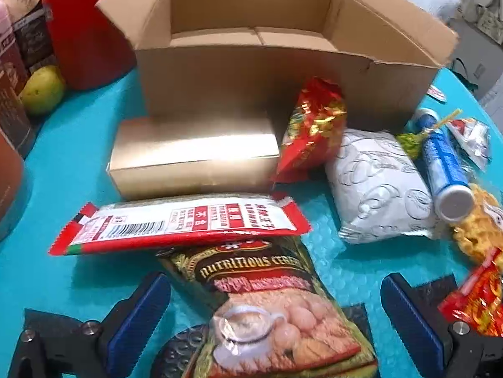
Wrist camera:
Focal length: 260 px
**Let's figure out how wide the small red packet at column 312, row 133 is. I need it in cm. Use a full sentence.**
Width-wise, the small red packet at column 312, row 133 comes in at 3.3 cm.

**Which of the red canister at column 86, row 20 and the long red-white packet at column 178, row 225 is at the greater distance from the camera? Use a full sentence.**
Out of the red canister at column 86, row 20 and the long red-white packet at column 178, row 225, the one further from the camera is the red canister.

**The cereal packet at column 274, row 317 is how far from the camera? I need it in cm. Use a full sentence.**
The distance from the camera to the cereal packet at column 274, row 317 is 8.1 cm.

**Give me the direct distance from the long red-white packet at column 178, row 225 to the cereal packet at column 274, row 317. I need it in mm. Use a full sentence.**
The real-world distance between the long red-white packet at column 178, row 225 and the cereal packet at column 274, row 317 is approximately 64 mm.

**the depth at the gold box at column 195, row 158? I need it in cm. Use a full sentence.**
The range from the camera to the gold box at column 195, row 158 is 13.4 cm.

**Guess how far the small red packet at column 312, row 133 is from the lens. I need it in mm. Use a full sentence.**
The depth of the small red packet at column 312, row 133 is 135 mm.

